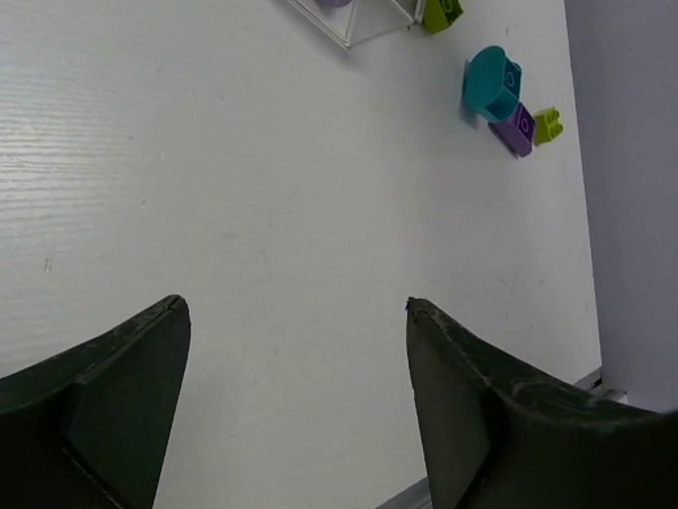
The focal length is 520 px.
which nearer the surface at <308, 42> or the surface at <587, 379>	surface at <308, 42>
3D dist the surface at <517, 258> to the surface at <587, 379> (centimetres)	24
the surface at <29, 382> z distance from camera (centimetres)	8
the surface at <557, 320> range from camera (centimetres)	61
closest between the surface at <517, 258> and the surface at <308, 436>	surface at <308, 436>
measured distance the surface at <308, 42> to the surface at <229, 48> (centimetres)	7
camera-to-surface at <229, 48> distance (centimetres)	31
